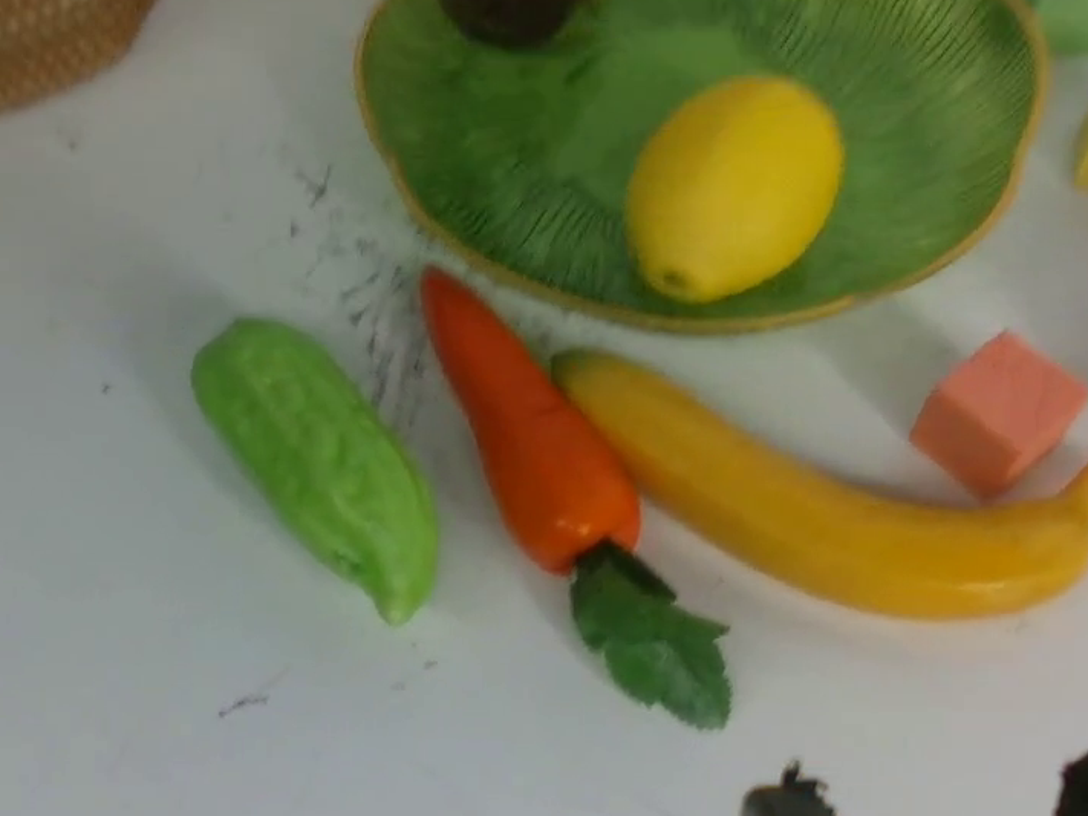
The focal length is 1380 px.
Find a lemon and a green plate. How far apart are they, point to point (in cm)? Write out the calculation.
Lemon: at (735, 186), depth ~ 45.5 cm
Green plate: at (510, 132), depth ~ 56.0 cm
Difference across the image ~ 8.1 cm
Depth difference = 56.0 - 45.5 = 10.5 cm
Distance = sqrt(difference across the image**2 + depth difference**2) = sqrt(8.1**2 + 10.5**2) = 13.3 cm
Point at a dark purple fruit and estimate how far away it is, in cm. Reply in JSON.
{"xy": [504, 25], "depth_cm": 53.7}
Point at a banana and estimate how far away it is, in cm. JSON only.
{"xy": [891, 556], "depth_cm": 42.8}
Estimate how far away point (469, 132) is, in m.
0.549
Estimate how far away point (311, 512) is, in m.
0.444
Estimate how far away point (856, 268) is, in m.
0.504
